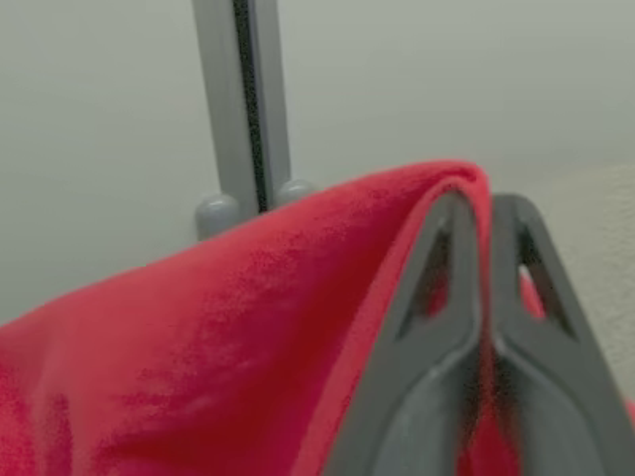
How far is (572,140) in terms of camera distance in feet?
2.788

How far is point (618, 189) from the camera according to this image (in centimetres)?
46.7

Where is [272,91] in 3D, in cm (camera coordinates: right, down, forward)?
(-3.8, -13.0, 70.7)

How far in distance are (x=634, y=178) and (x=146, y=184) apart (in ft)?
1.384

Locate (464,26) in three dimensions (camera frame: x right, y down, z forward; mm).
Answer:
(140, -205, 733)

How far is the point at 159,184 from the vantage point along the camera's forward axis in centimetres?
72.3

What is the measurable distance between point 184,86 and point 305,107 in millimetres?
106

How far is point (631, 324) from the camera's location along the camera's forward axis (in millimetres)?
341

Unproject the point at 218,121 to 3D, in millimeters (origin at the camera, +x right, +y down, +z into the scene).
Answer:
(-83, -103, 714)

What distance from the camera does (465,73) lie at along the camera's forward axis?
759 millimetres

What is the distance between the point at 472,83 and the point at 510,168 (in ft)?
0.386

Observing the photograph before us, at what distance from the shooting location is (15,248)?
2.318 feet

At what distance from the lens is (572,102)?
821 millimetres

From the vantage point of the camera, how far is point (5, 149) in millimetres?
663

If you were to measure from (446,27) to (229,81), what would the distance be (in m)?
0.208

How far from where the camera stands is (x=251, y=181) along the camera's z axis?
0.745 m
